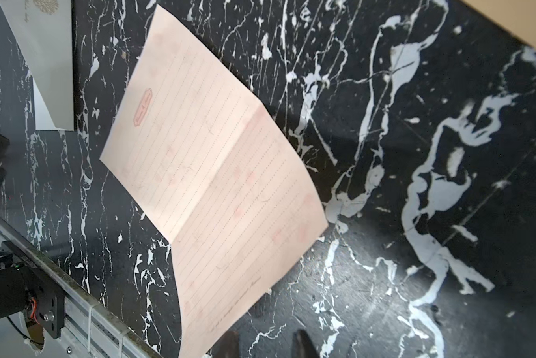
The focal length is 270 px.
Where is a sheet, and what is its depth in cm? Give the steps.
Pixel: (199, 155)
Endpoints: (155, 14), (251, 305)
Span in the image = √((251 - 155)² + (305 - 14)²) = 306 px
True span ≈ 22.9 cm
Depth = focal length · true span / span in the image = 270 · 22.9 / 306 = 20.2 cm
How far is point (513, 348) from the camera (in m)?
0.118
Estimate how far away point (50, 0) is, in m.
0.269
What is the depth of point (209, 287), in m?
0.212
